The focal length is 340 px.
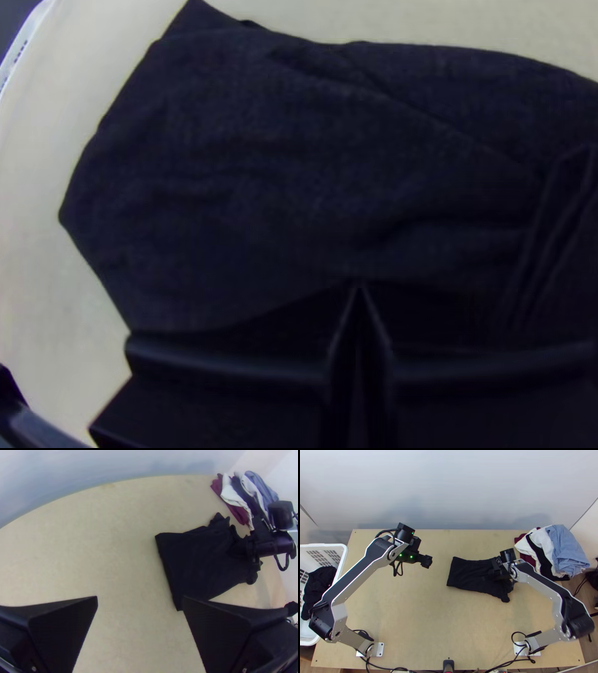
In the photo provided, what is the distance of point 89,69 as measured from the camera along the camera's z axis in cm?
27.6

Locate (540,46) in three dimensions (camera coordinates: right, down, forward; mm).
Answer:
(122, -93, 123)

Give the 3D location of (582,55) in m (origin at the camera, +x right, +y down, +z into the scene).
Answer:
(0.146, -0.089, 0.112)

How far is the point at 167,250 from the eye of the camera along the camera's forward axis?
0.152 metres

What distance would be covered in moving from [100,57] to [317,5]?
0.241 m

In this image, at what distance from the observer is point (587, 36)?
0.111 m

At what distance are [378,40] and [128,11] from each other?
11.53 inches

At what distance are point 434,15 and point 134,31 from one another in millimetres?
268

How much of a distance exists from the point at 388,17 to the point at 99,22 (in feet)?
1.191

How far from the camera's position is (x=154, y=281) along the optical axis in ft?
0.502

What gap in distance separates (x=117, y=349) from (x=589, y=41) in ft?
1.137

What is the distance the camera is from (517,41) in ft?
0.420

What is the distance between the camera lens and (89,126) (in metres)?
0.247

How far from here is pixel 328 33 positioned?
17.0cm

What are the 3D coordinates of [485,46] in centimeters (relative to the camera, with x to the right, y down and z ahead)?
(9.2, -9.2, 13.5)

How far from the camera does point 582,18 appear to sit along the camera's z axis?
0.371 ft

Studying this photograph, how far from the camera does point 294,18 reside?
0.596 ft

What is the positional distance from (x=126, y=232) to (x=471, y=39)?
20.7 centimetres
